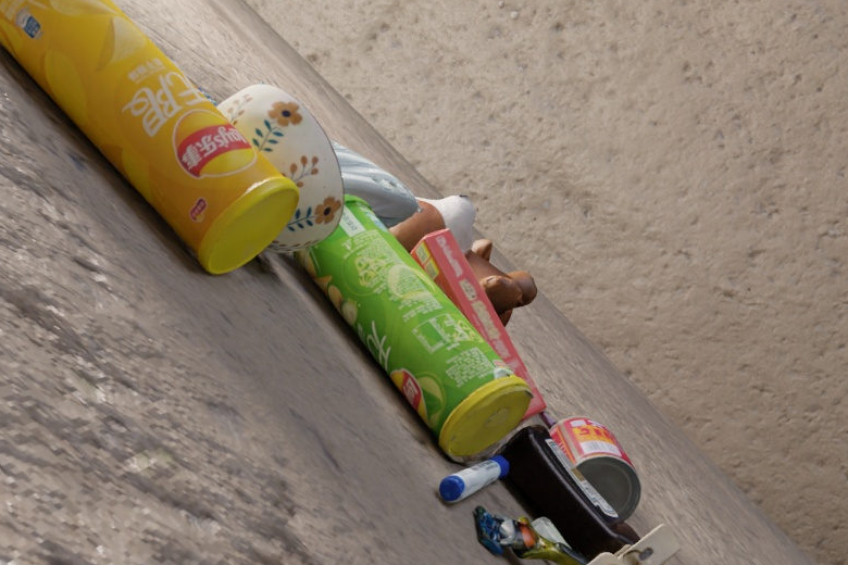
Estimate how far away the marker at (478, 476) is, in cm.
64.2
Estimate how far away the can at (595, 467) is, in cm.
82.9
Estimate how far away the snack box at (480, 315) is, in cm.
74.7
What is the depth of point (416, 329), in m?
0.676
